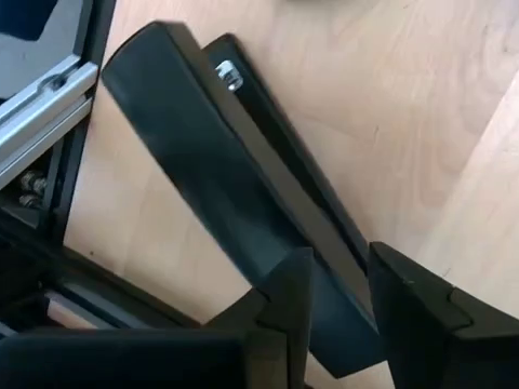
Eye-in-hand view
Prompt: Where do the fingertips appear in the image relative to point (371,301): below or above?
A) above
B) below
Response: A

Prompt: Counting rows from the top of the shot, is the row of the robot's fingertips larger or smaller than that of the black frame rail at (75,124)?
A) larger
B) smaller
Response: A

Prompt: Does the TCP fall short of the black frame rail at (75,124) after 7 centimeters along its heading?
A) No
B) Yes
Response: B

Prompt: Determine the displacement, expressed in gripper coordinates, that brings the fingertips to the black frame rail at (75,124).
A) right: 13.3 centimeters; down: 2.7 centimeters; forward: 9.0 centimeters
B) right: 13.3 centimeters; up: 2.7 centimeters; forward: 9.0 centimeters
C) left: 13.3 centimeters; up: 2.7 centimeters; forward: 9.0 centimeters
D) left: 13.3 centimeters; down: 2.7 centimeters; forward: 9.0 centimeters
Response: C

